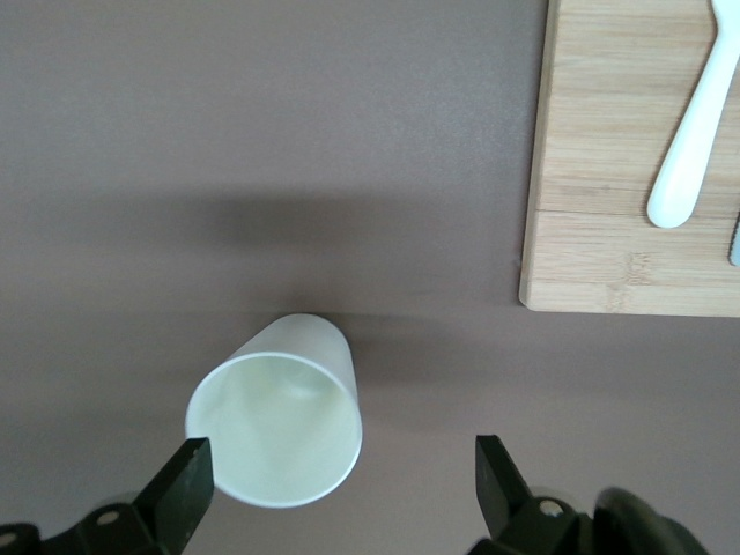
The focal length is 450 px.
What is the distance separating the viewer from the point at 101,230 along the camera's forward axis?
0.253 metres

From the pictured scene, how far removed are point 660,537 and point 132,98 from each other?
279mm

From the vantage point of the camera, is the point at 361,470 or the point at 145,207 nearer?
the point at 145,207

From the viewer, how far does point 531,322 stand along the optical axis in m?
0.263

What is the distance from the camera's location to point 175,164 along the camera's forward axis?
0.800 feet

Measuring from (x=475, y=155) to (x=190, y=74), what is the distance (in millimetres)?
156

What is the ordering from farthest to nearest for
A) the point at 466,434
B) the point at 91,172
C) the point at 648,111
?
1. the point at 466,434
2. the point at 91,172
3. the point at 648,111

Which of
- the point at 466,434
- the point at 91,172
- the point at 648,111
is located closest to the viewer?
the point at 648,111

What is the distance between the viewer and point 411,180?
9.62 inches

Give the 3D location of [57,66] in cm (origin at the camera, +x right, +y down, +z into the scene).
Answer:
(-16.5, -11.1, 23.2)

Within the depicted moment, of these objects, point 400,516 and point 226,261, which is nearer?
point 226,261

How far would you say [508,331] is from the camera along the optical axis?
0.869 ft

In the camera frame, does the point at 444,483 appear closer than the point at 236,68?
No

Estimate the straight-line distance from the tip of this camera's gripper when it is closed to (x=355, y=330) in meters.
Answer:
0.107

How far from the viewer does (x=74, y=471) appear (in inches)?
11.53

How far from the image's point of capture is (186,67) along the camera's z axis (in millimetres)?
231

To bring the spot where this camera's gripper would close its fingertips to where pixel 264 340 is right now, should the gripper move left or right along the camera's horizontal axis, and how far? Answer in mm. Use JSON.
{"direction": "left", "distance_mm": 40}

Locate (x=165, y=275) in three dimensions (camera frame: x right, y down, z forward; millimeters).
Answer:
(-120, -2, 259)

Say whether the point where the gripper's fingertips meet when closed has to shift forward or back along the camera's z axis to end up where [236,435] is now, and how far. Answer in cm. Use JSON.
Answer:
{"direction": "forward", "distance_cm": 6.2}

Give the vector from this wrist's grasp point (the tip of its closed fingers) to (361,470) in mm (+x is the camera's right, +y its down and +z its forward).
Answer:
(4, 64, 127)

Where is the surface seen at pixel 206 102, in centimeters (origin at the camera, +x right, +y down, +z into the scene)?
(-8.8, -9.4, 23.6)

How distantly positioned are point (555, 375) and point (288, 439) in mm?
162

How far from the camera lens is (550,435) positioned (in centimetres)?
28.2

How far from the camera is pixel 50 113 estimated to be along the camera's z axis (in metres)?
0.238

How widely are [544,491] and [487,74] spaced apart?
258mm

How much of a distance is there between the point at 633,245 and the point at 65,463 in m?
0.372

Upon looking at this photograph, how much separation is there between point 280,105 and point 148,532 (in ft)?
0.662
